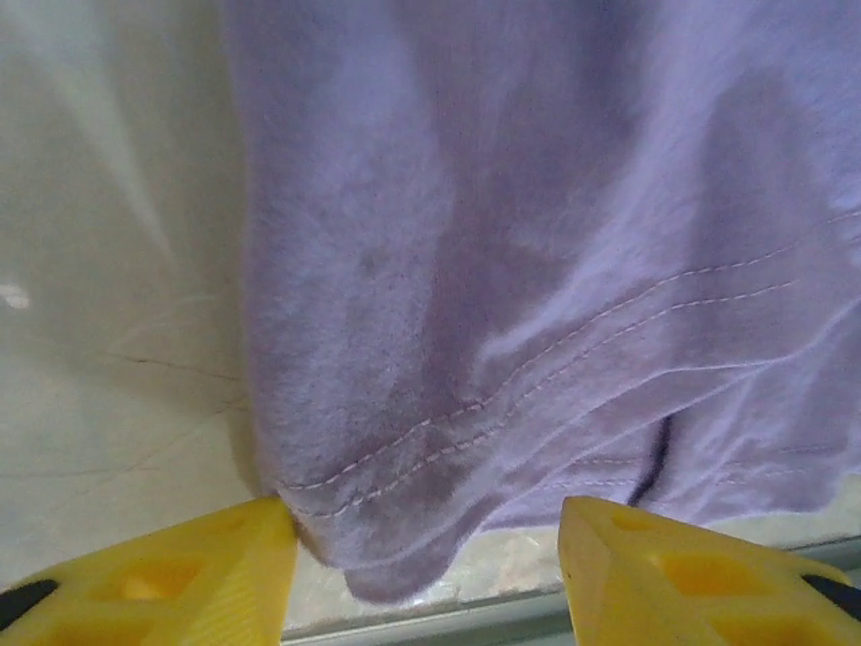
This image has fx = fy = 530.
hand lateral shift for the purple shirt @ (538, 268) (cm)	right 2
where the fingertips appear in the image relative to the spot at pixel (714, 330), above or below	below
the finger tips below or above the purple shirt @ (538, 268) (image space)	below
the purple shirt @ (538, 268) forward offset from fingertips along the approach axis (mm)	12
